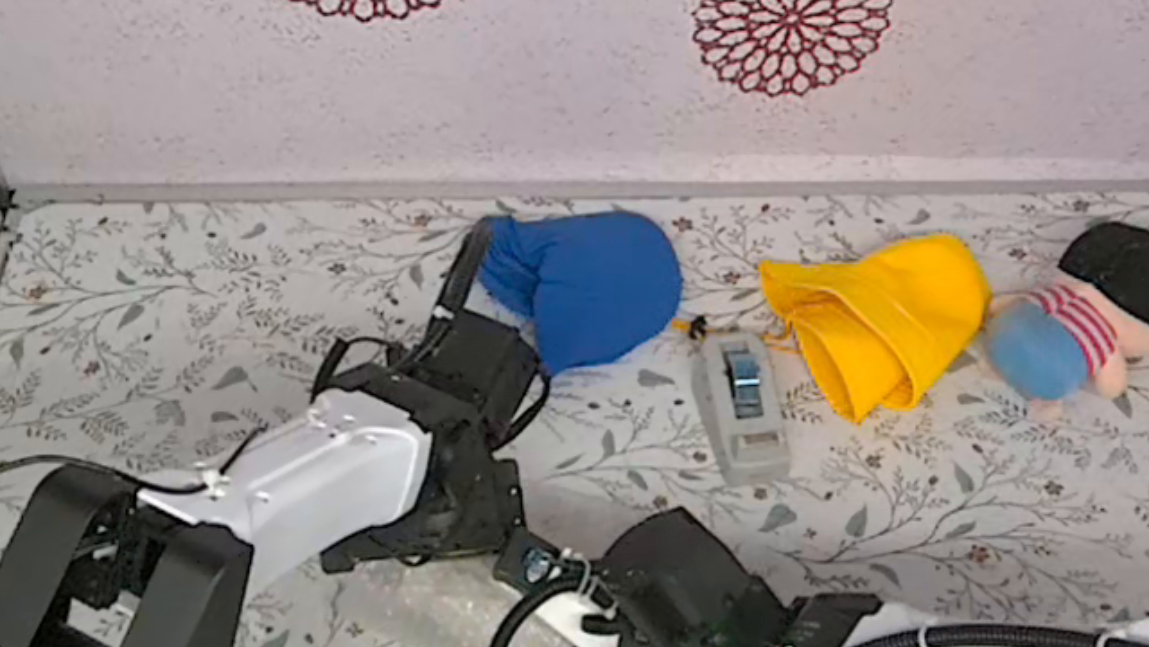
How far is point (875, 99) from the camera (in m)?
1.221
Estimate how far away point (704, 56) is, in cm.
118.8
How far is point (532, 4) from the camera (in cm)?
112.8
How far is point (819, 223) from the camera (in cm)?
122.4
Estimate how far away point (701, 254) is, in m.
1.196
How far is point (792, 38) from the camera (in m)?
1.172
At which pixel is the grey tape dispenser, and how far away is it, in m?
(744, 369), 1.040 m
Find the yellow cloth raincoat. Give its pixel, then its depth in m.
(877, 324), 1.045 m
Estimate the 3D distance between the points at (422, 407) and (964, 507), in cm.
51.2
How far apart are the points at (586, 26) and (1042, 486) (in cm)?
53.1
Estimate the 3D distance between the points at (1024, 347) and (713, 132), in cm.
35.1
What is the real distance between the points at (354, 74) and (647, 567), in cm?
64.1
